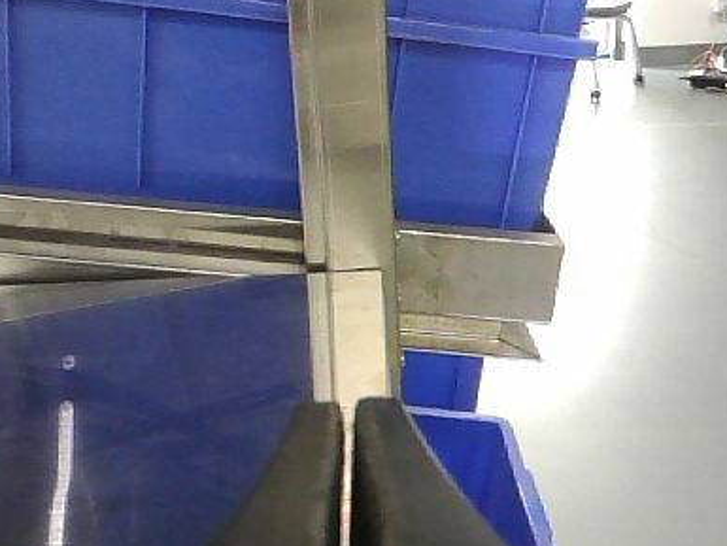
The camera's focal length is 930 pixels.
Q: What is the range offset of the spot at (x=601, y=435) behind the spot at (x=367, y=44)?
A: 55.0 in.
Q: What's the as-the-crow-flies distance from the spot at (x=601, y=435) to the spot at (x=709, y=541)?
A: 14.2 in.
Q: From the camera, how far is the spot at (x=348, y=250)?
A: 26.4 in.
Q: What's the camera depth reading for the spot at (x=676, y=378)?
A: 87.3 in.
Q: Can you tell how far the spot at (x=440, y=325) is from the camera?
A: 30.8 in.
